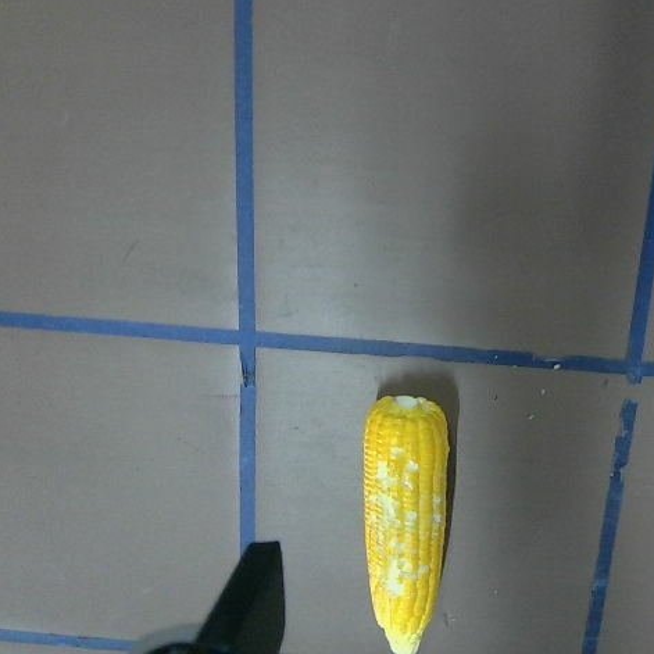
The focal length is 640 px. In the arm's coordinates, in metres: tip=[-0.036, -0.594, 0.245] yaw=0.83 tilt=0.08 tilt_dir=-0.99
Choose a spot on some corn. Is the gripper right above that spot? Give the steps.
Corn: pixel (407, 435)
Going straight down, the gripper lands at: (455, 341)
Offset right in the picture ~ -0.028 m
Offset up in the picture ~ -0.043 m
Picture right, in the arm's axes = (cos(yaw), sin(yaw)) = (cos(0.83), sin(0.83)) = (0.675, 0.738)
Picture up, in the arm's axes = (-sin(yaw), cos(yaw)) = (-0.738, 0.675)
Move = offset right * picture right + offset up * picture up = -0.028 * (0.675, 0.738) + (-0.043) * (-0.738, 0.675) = (0.013, -0.050) m
Target = tip + move = (-0.036, -0.594) + (0.013, -0.050) = (-0.023, -0.644) m
Length of the move = sqrt(0.013**2 + (-0.050)**2) = 0.052 m
Lined up (within 0.02 m)? 0.052 >= 0.02, so no
